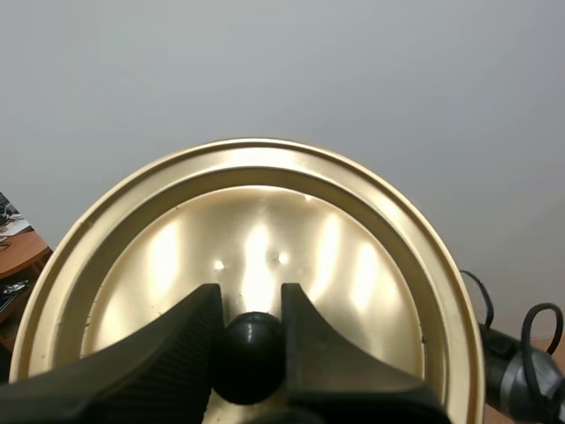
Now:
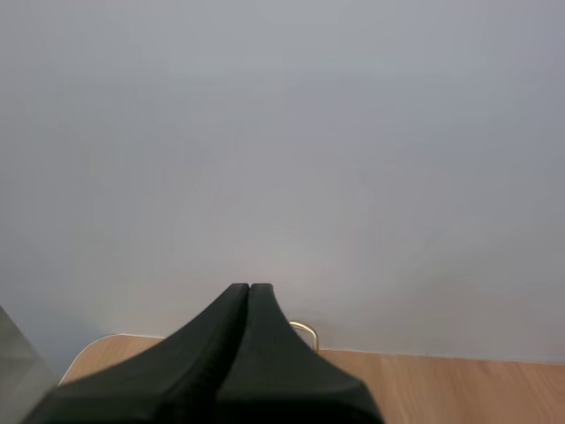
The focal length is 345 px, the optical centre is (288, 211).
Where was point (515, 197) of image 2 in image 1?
[477, 234]
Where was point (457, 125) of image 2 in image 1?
[422, 205]
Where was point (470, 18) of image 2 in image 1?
[407, 153]
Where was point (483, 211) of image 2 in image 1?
[460, 246]
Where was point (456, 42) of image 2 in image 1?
[404, 166]
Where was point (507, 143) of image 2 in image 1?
[457, 206]
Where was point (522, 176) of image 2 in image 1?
[476, 221]
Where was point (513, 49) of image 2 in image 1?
[438, 161]
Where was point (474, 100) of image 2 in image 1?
[426, 190]
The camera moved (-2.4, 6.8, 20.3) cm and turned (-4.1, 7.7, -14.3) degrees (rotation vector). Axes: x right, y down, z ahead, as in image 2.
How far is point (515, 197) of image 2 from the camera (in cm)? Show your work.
In image 1: (477, 234)
Lens distortion: small
Corrected for the turn = (477, 234) rotated by (4.1, -7.7, 14.3) degrees = (412, 246)
Disparity in x = 412 - 515 = -103 px
Pixels from centre = 412 - 288 = 124 px
Depth = (focal length * move right - pixels from centre * move ahead) / disparity = (345 * (-2.4) - 124 * 20.3) / (-103) = (-828 - 2517.2) / (-103) = -3345.2 / (-103) = 32.5 cm
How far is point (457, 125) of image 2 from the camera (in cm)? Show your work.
In image 1: (422, 205)
Lens distortion: small
Corrected for the turn = (422, 205) rotated by (4.1, -7.7, 14.3) degrees = (372, 208)
Disparity in x = 372 - 457 = -85 px
Pixels from centre = 372 - 288 = 84 px
Depth = (focal length * move right - pixels from centre * move ahead) / disparity = (345 * (-2.4) - 84 * 20.3) / (-85) = (-828 - 1705.2) / (-85) = -2533.2 / (-85) = 29.8 cm
